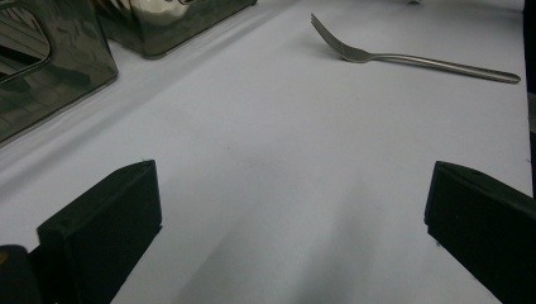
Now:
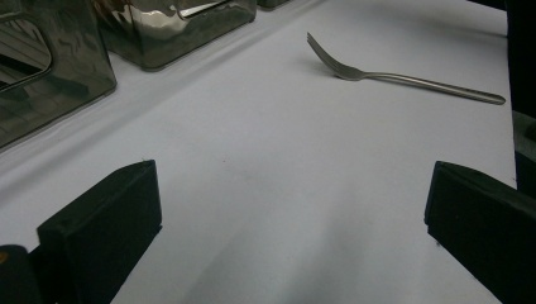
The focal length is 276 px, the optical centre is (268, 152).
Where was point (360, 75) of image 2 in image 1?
[367, 57]
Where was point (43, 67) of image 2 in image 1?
[42, 57]
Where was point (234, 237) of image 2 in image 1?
[240, 224]
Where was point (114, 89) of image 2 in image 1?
[115, 78]
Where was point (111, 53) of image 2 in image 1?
[111, 42]
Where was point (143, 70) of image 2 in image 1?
[144, 57]
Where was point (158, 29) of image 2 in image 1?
[158, 15]
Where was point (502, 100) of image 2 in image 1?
[517, 79]
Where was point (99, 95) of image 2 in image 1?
[101, 84]
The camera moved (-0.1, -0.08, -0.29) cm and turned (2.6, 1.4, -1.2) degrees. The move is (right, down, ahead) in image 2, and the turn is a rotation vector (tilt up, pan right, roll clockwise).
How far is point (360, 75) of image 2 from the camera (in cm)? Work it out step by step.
Match in image 1: (367, 57)
Lens distortion: small
Corrected for the turn = (367, 57) rotated by (-2.6, -1.4, 1.2) degrees = (360, 73)
Shift in y = 73 - 75 = -2 px, too small to triangulate
Depth: about 24.6 cm
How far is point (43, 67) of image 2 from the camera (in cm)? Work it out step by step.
Match in image 1: (42, 57)
Lens distortion: small
Corrected for the turn = (42, 57) rotated by (-2.6, -1.4, 1.2) degrees = (36, 64)
Shift in x = 36 - 43 = -7 px, too small to triangulate
Depth: about 14.7 cm
